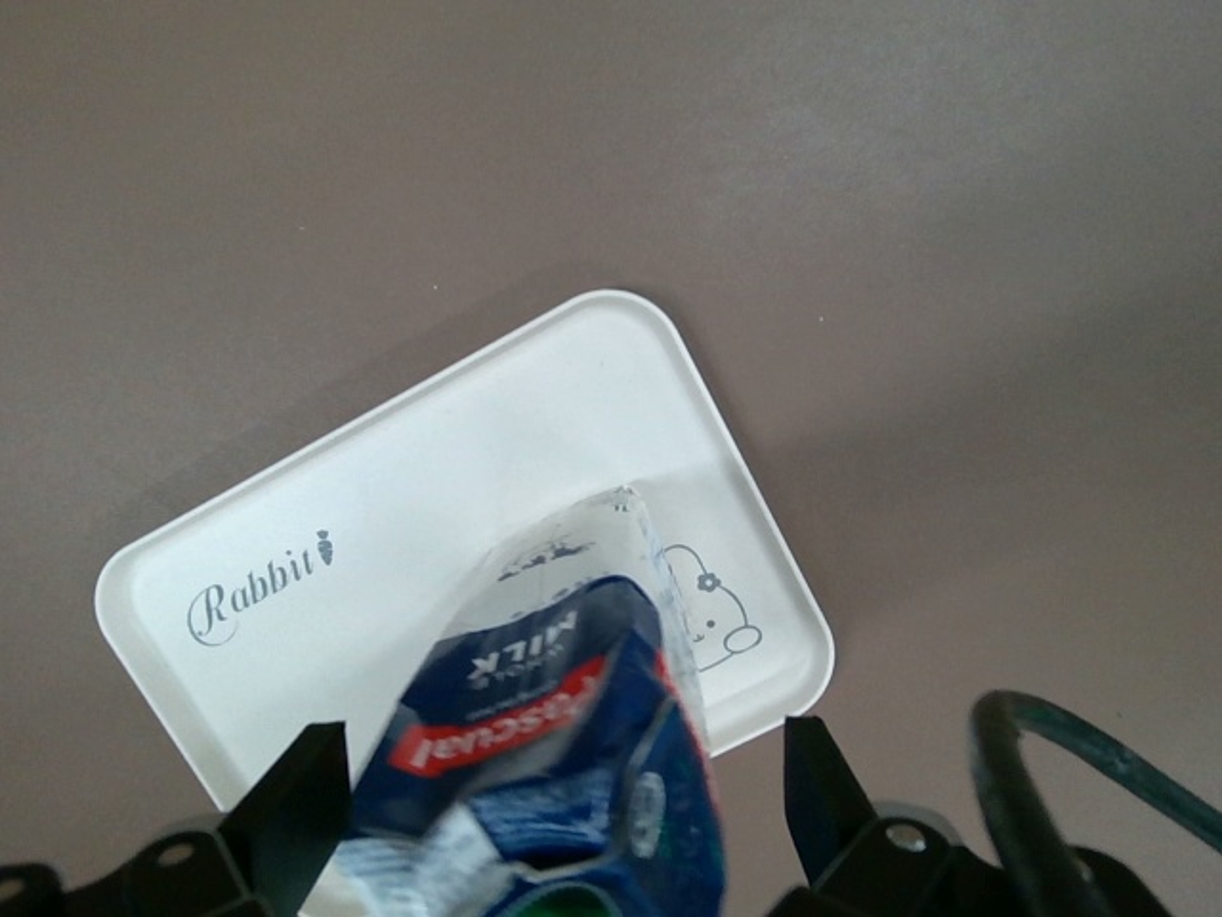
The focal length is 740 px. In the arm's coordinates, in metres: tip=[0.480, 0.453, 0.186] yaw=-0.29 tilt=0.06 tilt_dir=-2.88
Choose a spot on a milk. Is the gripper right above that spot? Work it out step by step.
Milk: pixel (554, 747)
Spot straight below the gripper: (567, 730)
Error right in the picture ≈ 0.001 m
Error up in the picture ≈ 0.014 m (measured parallel to the ground, though from here the point appears below the landing spot)
Picture right, in the arm's axes = (cos(yaw), sin(yaw)) = (cos(-0.29), sin(-0.29)) = (0.958, -0.286)
Picture up, in the arm's axes = (-sin(yaw), cos(yaw)) = (0.286, 0.958)
Move = error right * picture right + error up * picture up = 0.001 * (0.958, -0.286) + 0.014 * (0.286, 0.958) = (0.005, 0.013) m
New position = tip + move = (0.480, 0.453) + (0.005, 0.013) = (0.485, 0.466) m
Length of the move = sqrt(0.005^2 + 0.013^2) = 0.014 m
Lined up (within 0.02 m)? 0.014 < 0.02, so yes
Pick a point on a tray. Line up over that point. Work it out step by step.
Tray: pixel (382, 497)
Spot straight below the gripper: (567, 730)
Error right in the picture ≈ -0.104 m
Error up in the picture ≈ 0.018 m
Picture right, in the arm's axes = (cos(yaw), sin(yaw)) = (cos(-0.29), sin(-0.29)) = (0.958, -0.286)
Picture up, in the arm's axes = (-sin(yaw), cos(yaw)) = (0.286, 0.958)
Move = error right * picture right + error up * picture up = -0.104 * (0.958, -0.286) + 0.018 * (0.286, 0.958) = (-0.094, 0.047) m
New position = tip + move = (0.480, 0.453) + (-0.094, 0.047) = (0.386, 0.500) m
Length of the move = sqrt((-0.094)^2 + 0.047^2) = 0.105 m
Lined up before moving (within 0.02 m)? 0.105 >= 0.02, so no
